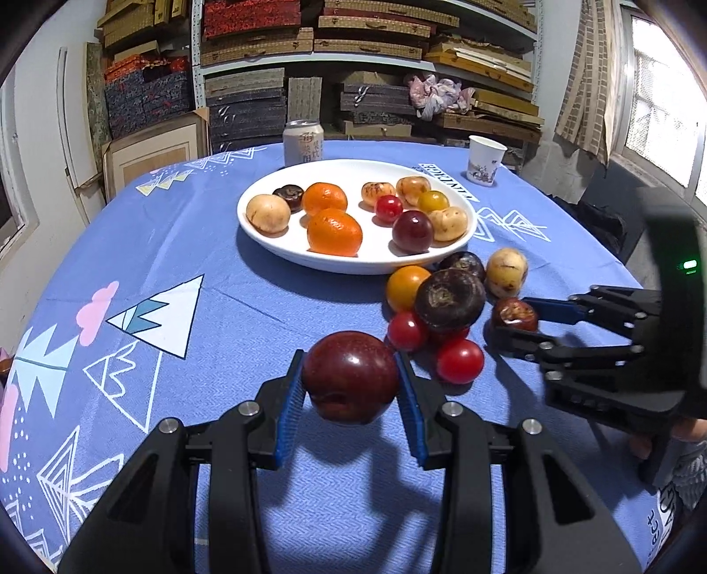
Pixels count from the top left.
How far is the spot at pixel (522,100) from where the picture was taken? Measure in inches.
43
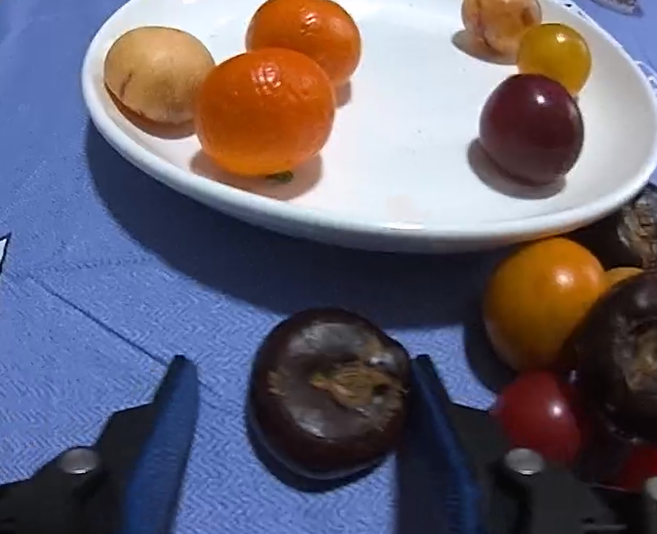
How far is the spot at pixel (609,223) from where the picture was taken? Measure in inches.
6
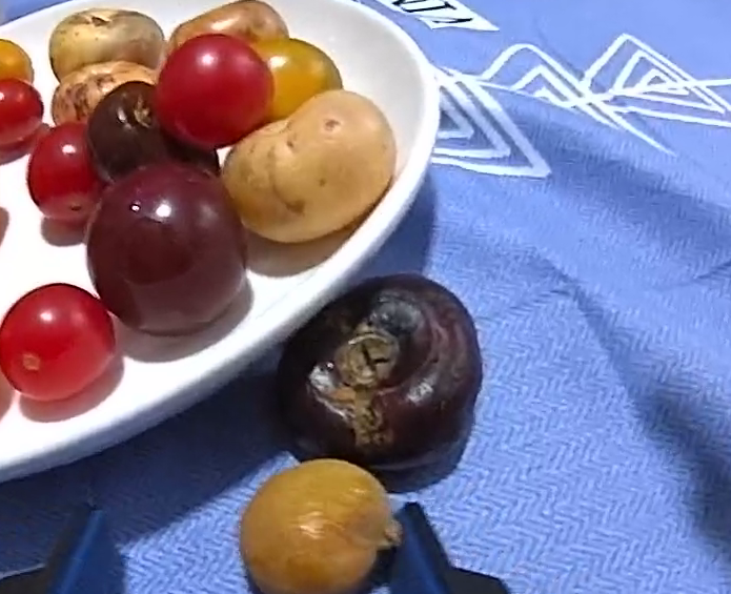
How far is the spot at pixel (451,1) from where the picture was taken? Measure in inches.
12
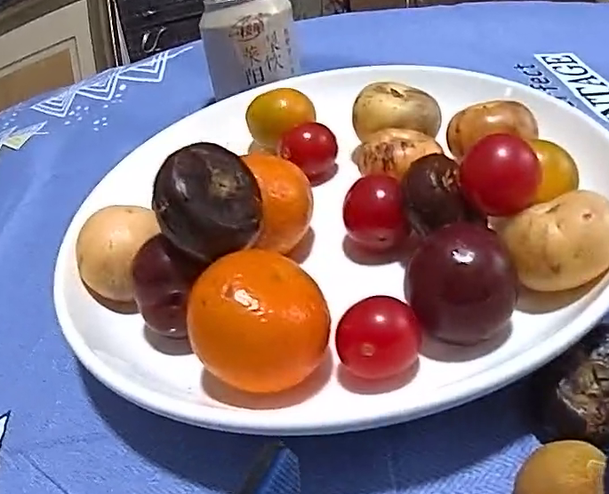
How far is the spot at pixel (547,394) from where the picture was taken? Measure in inches.
6
